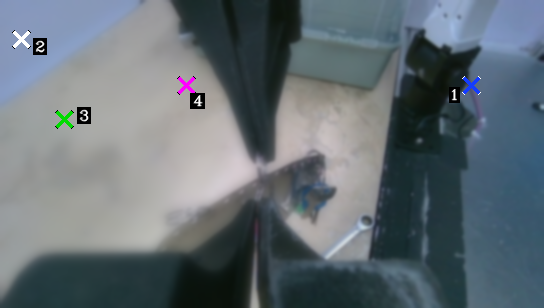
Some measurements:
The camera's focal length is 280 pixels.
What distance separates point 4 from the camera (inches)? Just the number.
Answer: 22.0
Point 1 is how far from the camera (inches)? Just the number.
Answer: 21.7
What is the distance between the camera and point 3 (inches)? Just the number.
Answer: 19.8
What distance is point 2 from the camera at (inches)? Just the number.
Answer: 22.0
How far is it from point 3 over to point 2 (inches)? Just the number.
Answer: 8.7
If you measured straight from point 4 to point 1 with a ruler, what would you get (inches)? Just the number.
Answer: 22.8
